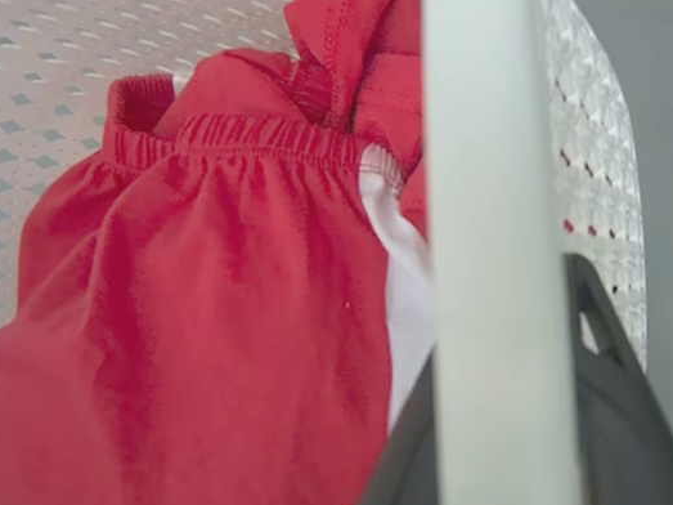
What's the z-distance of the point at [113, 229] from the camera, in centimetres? 18.9cm.
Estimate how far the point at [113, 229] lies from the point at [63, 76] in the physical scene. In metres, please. Straight line: 0.077m.
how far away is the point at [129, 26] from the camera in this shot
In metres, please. Somewhere near 0.214m.
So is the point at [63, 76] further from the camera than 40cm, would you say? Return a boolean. false
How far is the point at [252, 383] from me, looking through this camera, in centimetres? The point at [252, 383] sits about 17.7cm away.
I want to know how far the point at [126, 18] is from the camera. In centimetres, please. 21.0cm, roughly.
